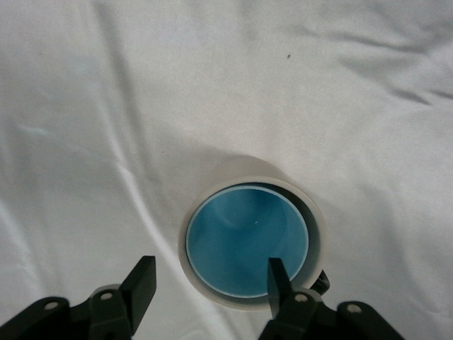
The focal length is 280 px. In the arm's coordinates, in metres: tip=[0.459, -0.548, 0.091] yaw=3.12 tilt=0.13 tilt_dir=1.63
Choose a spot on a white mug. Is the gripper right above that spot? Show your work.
White mug: pixel (249, 178)
Where the gripper would land: (213, 250)
Error right in the image ~ 0.025 m
Error up in the image ~ 0.057 m
Image right, in the arm's axes = (cos(yaw), sin(yaw)) = (cos(3.12), sin(3.12)) = (-1.000, 0.022)
Image up, in the arm's axes = (-sin(yaw), cos(yaw)) = (-0.022, -1.000)
Move = error right * image right + error up * image up = 0.025 * (-1.000, 0.022) + 0.057 * (-0.022, -1.000) = (-0.026, -0.056) m
Target = tip + move = (0.459, -0.548) + (-0.026, -0.056) = (0.433, -0.604) m
Distance to move = sqrt((-0.026)**2 + (-0.056)**2) = 0.062 m
Lined up (within 0.02 m)? 0.062 >= 0.02, so no
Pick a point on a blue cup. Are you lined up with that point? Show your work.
Blue cup: pixel (246, 244)
Where the gripper would land: (213, 250)
Error right in the image ~ 0.025 m
Error up in the image ~ -0.009 m (as if seen from straight overhead; perspective puts the point's pixel above the landing spot)
Image right, in the arm's axes = (cos(yaw), sin(yaw)) = (cos(3.12), sin(3.12)) = (-1.000, 0.022)
Image up, in the arm's axes = (-sin(yaw), cos(yaw)) = (-0.022, -1.000)
Move = error right * image right + error up * image up = 0.025 * (-1.000, 0.022) + (-0.009) * (-0.022, -1.000) = (-0.025, 0.010) m
Target = tip + move = (0.459, -0.548) + (-0.025, 0.010) = (0.434, -0.538) m
Distance to move = sqrt((-0.025)**2 + 0.010**2) = 0.027 m
Lined up (within 0.02 m)? 0.027 >= 0.02, so no
